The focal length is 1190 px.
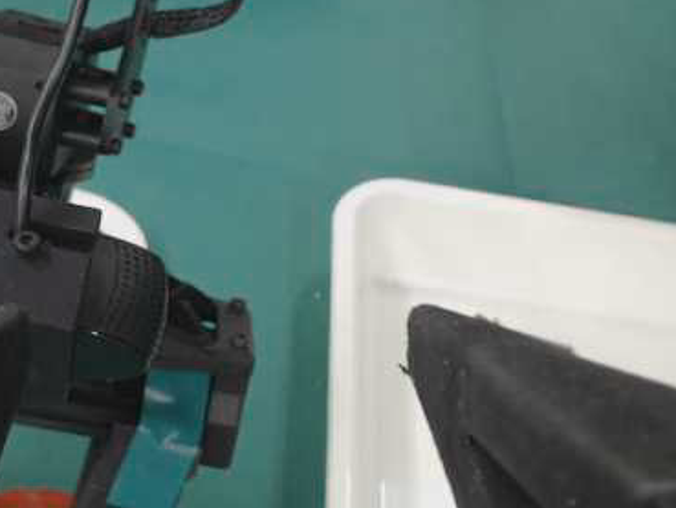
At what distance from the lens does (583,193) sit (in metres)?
0.601

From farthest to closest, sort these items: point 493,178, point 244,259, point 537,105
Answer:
point 537,105
point 493,178
point 244,259

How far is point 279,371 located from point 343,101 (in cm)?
19.2

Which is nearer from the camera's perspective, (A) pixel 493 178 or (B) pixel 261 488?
(B) pixel 261 488

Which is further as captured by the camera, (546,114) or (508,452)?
(546,114)

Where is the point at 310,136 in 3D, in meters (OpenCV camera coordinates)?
(-0.014, -0.058, 0.587)

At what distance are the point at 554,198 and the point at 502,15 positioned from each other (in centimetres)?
16.7

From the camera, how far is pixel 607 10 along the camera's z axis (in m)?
0.747

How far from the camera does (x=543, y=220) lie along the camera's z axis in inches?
20.08

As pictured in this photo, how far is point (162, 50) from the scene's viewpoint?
0.613 metres

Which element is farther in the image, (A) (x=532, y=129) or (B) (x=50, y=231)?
(A) (x=532, y=129)

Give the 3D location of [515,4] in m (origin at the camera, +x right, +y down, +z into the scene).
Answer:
(0.106, -0.149, 0.727)

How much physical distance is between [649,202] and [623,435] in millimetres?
526

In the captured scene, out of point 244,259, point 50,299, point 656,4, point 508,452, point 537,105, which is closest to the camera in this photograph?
point 508,452

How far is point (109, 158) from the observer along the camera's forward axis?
54.1 cm

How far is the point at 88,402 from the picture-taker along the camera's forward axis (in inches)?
11.09

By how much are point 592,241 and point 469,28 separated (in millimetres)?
220

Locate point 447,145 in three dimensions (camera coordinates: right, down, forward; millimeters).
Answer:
(55, -54, 606)

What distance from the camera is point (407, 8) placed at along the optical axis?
2.286 ft

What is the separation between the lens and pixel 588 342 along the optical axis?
1.711ft

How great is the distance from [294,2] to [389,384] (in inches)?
11.08

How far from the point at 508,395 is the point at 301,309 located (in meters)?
0.382

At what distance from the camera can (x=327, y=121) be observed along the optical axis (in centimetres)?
59.9
